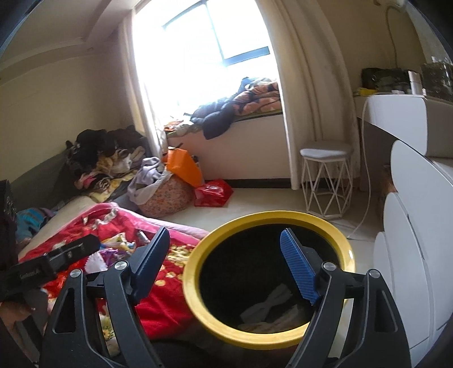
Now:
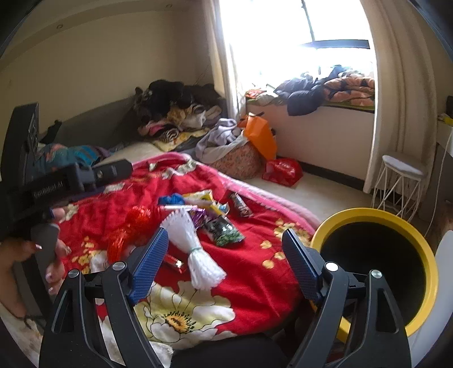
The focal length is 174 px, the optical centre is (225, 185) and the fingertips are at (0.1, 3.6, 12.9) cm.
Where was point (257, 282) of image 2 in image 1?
[153, 298]
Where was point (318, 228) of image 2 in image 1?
[198, 245]
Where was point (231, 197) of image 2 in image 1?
[137, 234]
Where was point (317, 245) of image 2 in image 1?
[195, 259]
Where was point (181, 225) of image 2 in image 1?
[96, 264]
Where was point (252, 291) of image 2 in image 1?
[149, 305]
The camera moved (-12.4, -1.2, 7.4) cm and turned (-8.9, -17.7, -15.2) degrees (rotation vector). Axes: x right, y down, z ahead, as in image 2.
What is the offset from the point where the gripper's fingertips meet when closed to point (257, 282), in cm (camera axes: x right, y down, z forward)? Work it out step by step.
In image 1: (153, 298)
Lens distortion: too large to triangulate
Depth by eye: about 20.6 cm
Right of the camera: about 4.4 cm
Down from the camera: about 13.1 cm
Offset = (right, down, depth) - fingertips = (4.4, 13.1, 20.6) - (0.1, 3.6, 12.9) = (4.3, 9.5, 7.7) cm
Between the fingers? no
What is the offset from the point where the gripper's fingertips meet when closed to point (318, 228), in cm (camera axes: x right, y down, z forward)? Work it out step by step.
In image 1: (198, 245)
Lens distortion: too large to triangulate
Depth by eye: about 23.9 cm
Right of the camera: about 14.7 cm
Down from the camera: about 6.7 cm
Offset = (right, down, depth) - fingertips = (14.7, 6.7, 23.9) - (0.1, 3.6, 12.9) = (14.6, 3.1, 11.0) cm
Between the fingers? no
